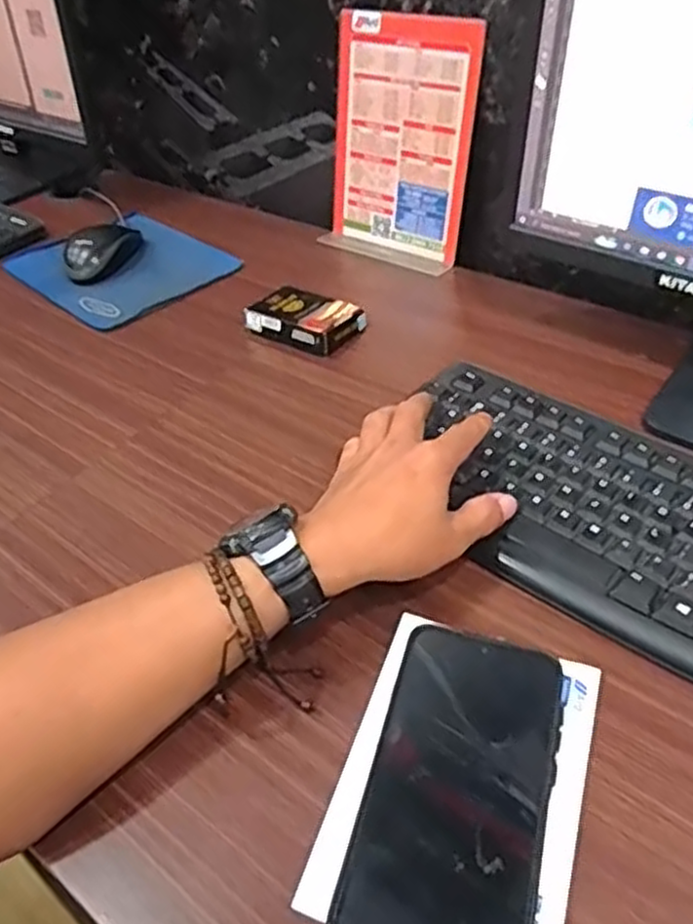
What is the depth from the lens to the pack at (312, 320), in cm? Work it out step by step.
Edge pixels: (248, 305), (357, 335)
Actual size across the view ≈ 10.1 cm
Size in pixels = √((357 - 248)² + (335 - 305)²) = 113 px
Focal length ≈ 730 px
Depth = focal length · actual size / size in pixels = 730 · 10.1 / 113 = 65.2 cm
